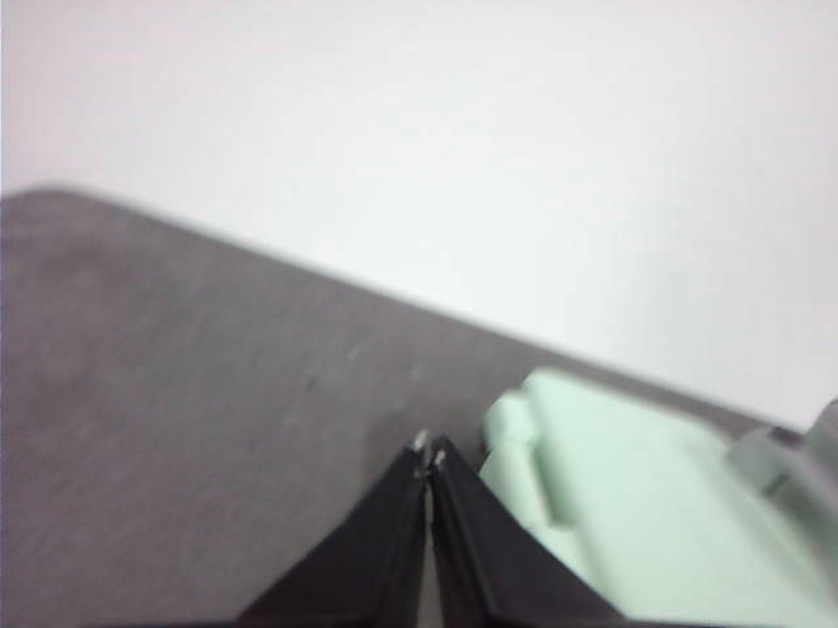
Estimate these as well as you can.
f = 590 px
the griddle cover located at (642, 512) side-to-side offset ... 108 mm right
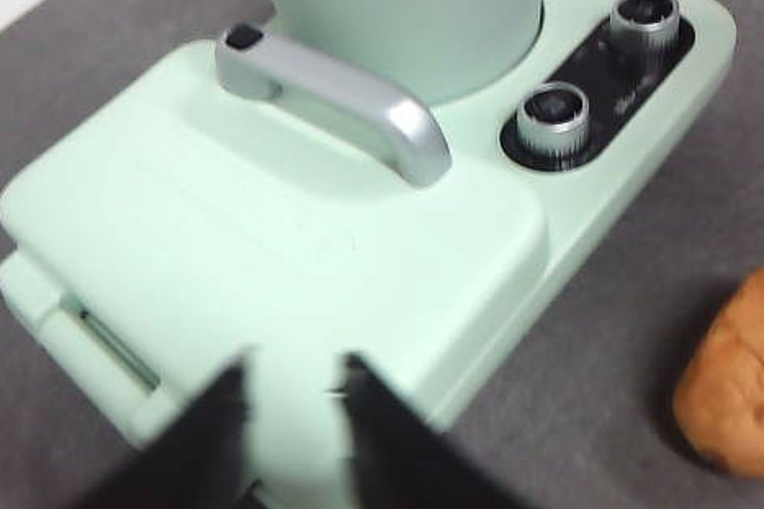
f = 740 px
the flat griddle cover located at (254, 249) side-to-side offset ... 20 mm left
